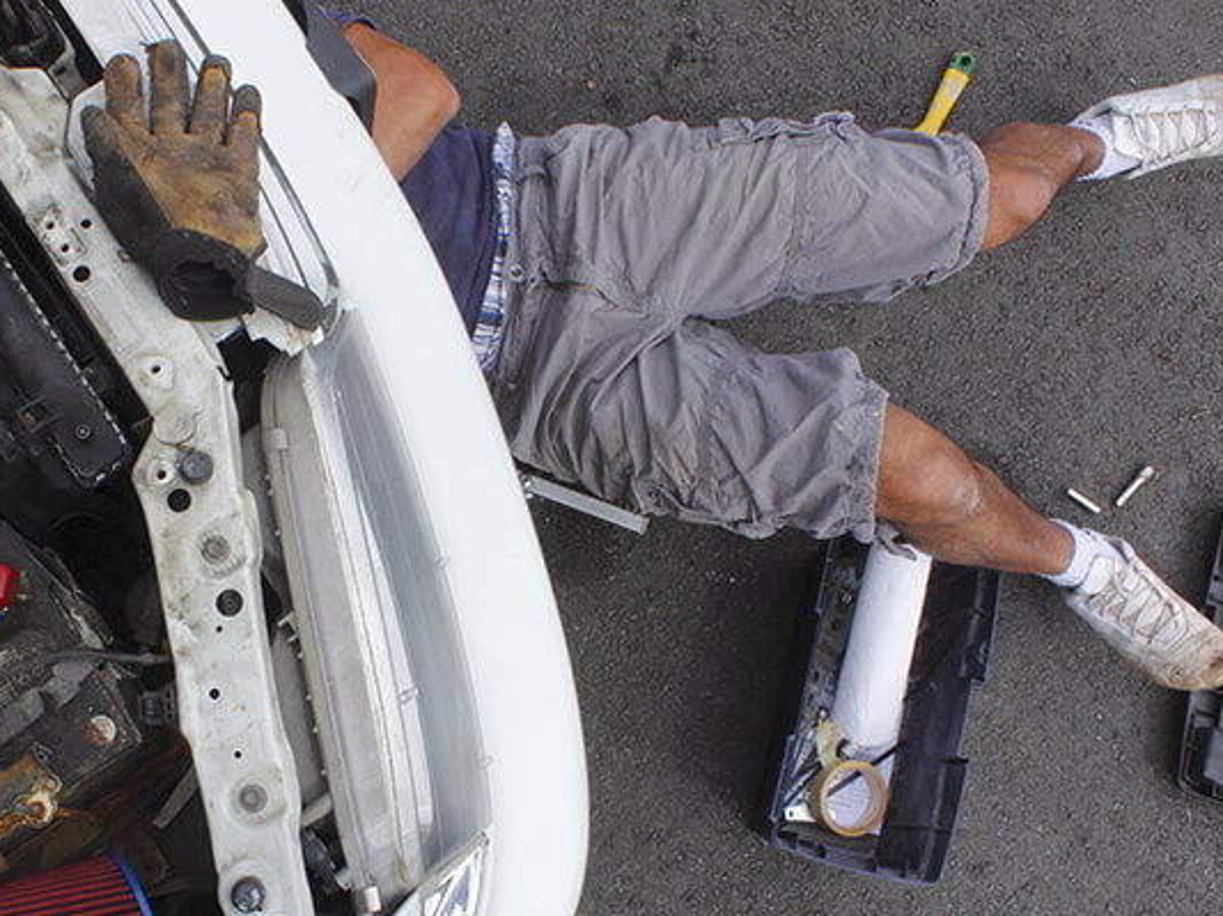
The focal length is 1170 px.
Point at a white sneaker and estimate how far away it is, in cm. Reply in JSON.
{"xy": [1194, 120], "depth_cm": 165.2}
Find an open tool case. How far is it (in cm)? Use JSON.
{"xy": [921, 724], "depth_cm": 153.6}
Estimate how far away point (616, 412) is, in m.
1.34
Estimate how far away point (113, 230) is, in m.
0.98
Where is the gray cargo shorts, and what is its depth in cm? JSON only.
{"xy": [717, 260], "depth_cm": 138.2}
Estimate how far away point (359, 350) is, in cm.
103.0
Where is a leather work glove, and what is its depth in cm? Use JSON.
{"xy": [189, 187], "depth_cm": 99.3}
